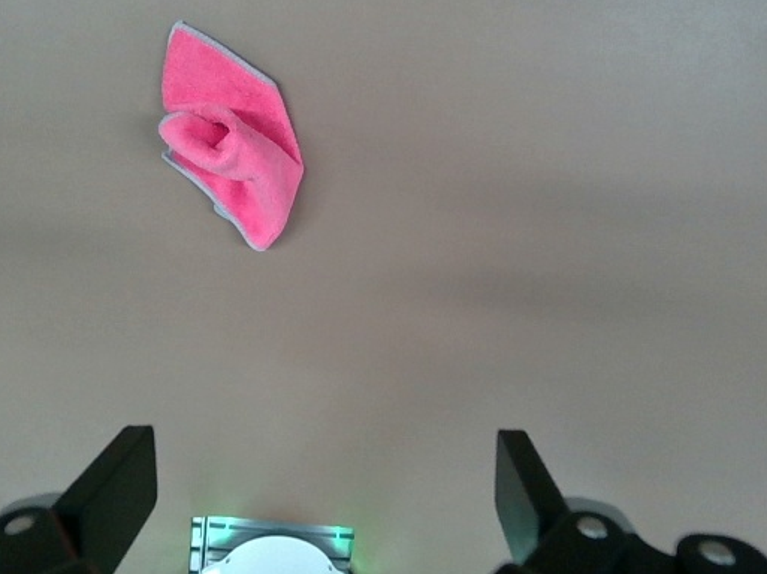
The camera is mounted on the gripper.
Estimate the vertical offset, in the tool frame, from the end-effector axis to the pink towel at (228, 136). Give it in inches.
You'd move 4.0 in up.
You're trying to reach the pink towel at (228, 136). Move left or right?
Left, no doubt.
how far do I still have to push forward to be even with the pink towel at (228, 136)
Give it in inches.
Still 12.0 in.
